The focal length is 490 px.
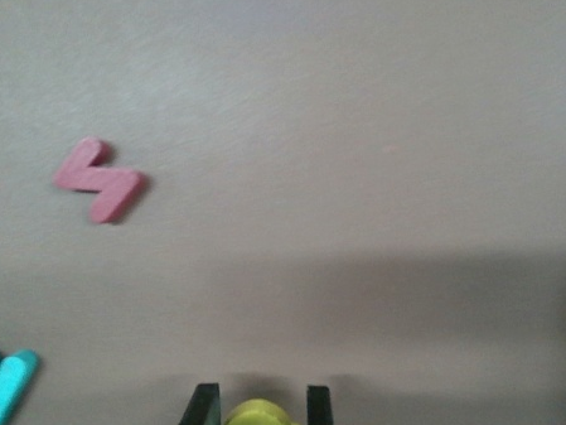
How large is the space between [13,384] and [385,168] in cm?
15.3

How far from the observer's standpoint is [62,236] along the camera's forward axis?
7.04 inches

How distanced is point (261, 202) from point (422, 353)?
79 millimetres

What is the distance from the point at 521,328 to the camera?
0.168m

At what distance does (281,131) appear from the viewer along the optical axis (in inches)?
6.76

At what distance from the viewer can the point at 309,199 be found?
0.172m

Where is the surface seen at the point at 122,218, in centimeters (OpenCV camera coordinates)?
(-5.7, 0.2, 17.7)

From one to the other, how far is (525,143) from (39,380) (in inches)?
7.70

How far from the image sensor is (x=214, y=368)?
177mm

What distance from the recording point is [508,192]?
16.7 cm

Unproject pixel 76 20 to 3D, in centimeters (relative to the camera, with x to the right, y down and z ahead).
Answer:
(-7.2, -6.7, 17.6)

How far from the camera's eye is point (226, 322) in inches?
6.92

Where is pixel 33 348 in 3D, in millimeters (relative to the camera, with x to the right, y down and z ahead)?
(-93, 51, 181)

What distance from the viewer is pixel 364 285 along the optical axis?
17.2 cm

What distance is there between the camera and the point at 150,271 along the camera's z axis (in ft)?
0.581

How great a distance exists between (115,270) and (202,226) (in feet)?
0.118

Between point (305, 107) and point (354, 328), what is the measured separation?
3.14 inches
